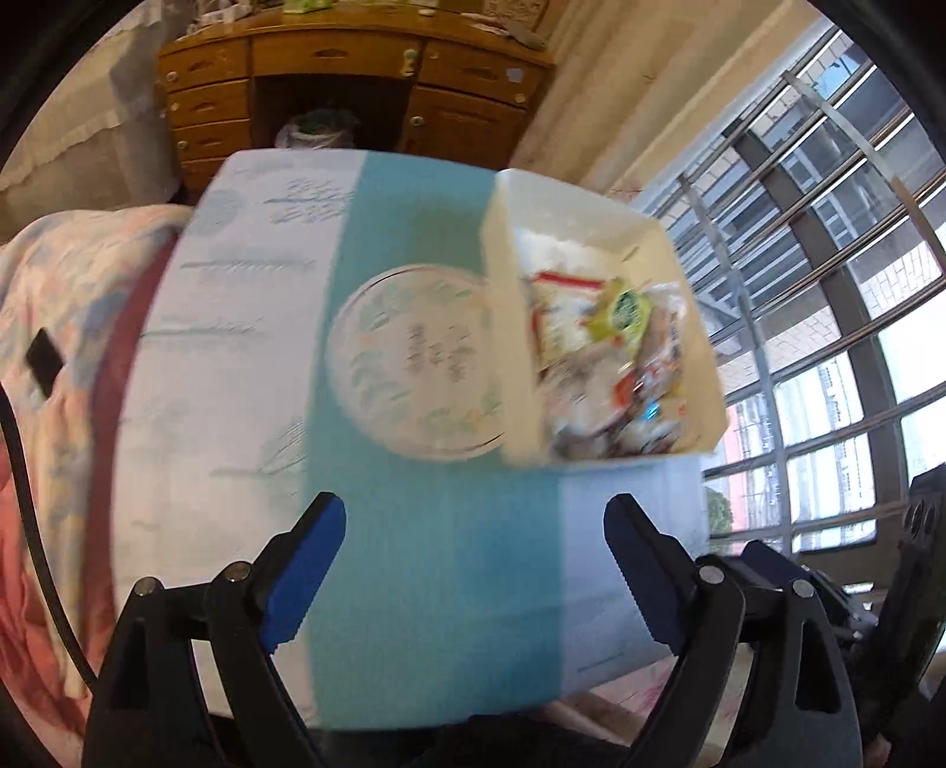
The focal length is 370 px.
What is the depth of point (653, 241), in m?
0.423
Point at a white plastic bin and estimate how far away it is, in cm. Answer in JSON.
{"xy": [540, 222], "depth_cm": 42.0}
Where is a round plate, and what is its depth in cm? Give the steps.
Location: (408, 355)
Opposite edges: (330, 376), (489, 355)
Size in the image = √((489 − 330)² + (376 − 355)²) = 160 px
True size ≈ 15.5 cm
Distance = focal length × true size / size in the image = 370 × 15.5 / 160 = 35.8 cm
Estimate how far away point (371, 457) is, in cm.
29.9
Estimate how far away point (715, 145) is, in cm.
48.9
